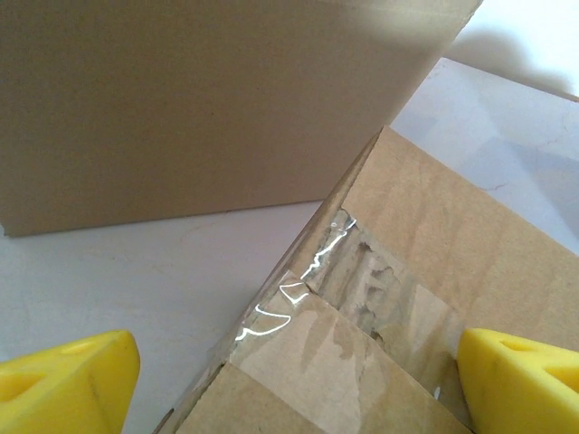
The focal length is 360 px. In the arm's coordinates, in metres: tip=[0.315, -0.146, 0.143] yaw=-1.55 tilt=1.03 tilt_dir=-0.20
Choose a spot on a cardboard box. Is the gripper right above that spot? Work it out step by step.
Cardboard box: at (151, 110)
Spot straight below the gripper: (218, 391)
Error right in the picture: about -0.055 m
Error up in the picture: about 0.098 m
Picture right, in the arm's axes = (cos(yaw), sin(yaw)) = (cos(-1.55), sin(-1.55)) = (0.021, -1.000)
Picture up, in the arm's axes = (-sin(yaw), cos(yaw)) = (1.000, 0.021)
Move = error right * picture right + error up * picture up = -0.055 * (0.021, -1.000) + 0.098 * (1.000, 0.021) = (0.097, 0.057) m
Goal = tip + move = (0.315, -0.146) + (0.097, 0.057) = (0.412, -0.089) m
Length of the move = sqrt(0.097^2 + 0.057^2) = 0.113 m
Lined up (within 0.02 m)? 0.113 >= 0.02, so no
